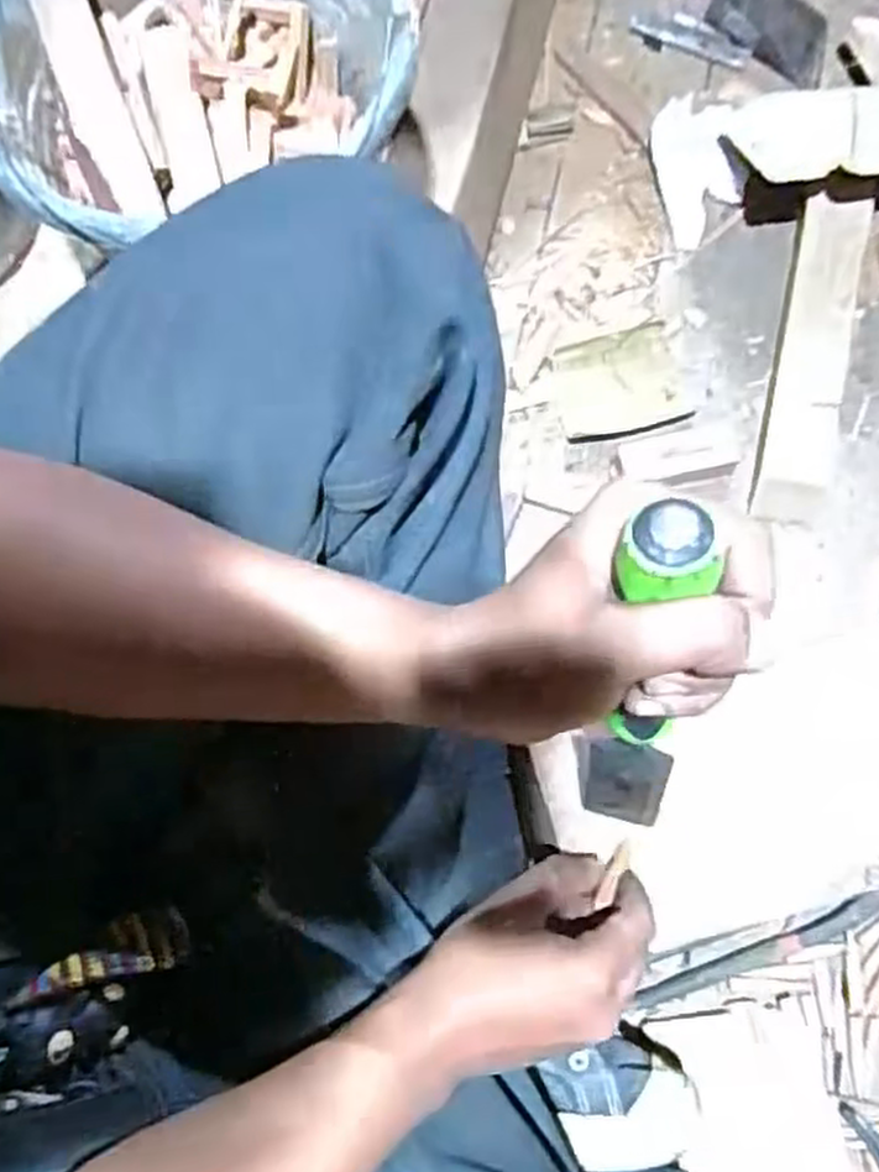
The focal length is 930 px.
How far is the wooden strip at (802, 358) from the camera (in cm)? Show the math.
Edges: (833, 200), (786, 524)
Real size ≈ 25.9 cm
Size in the image = √((833 − 786)² + (524 − 200)²) = 327 px
Distance from the camera = focal length × real size ÷ size in the image = 930 × 25.9 ÷ 327 = 73.7 cm
